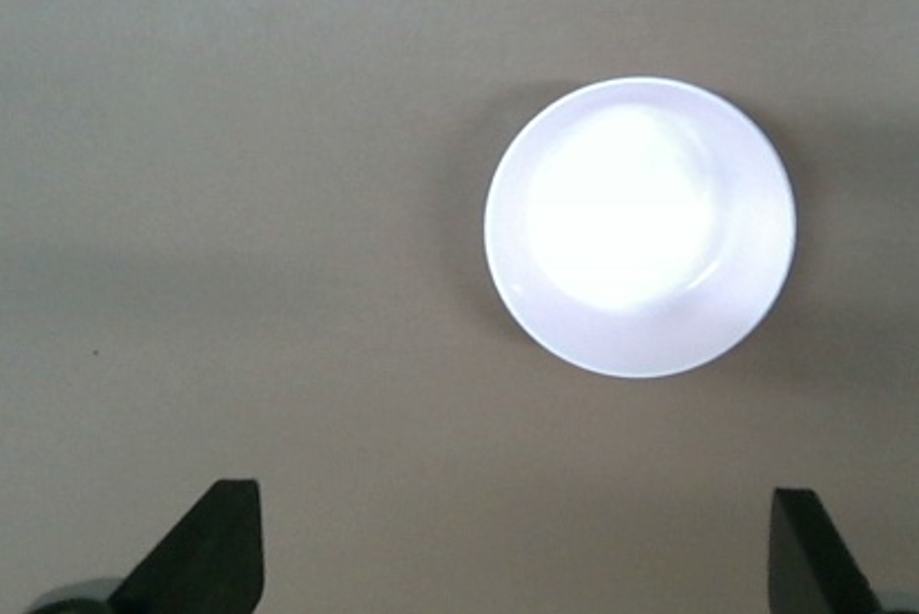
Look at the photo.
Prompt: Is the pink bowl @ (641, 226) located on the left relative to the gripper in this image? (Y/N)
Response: N

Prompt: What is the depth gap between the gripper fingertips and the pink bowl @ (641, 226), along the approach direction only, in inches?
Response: That'd be 8.6 inches.

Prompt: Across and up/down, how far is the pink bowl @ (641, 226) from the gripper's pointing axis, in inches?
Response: Move the gripper 1.6 inches to the right and 1.4 inches up.

